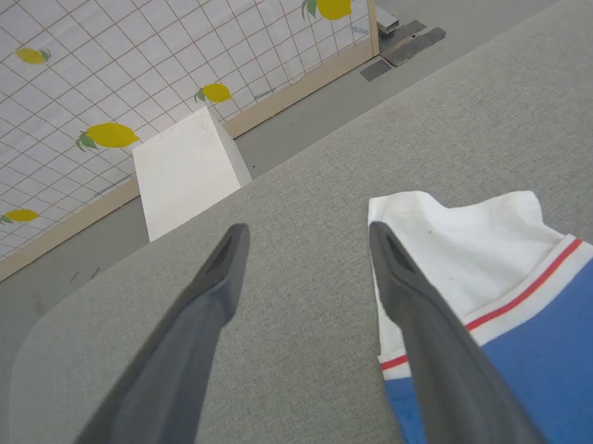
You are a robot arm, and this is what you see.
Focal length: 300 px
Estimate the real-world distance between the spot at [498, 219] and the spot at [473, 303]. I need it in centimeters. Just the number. 6.7
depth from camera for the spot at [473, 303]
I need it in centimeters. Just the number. 20.8
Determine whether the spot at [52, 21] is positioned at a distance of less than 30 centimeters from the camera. no
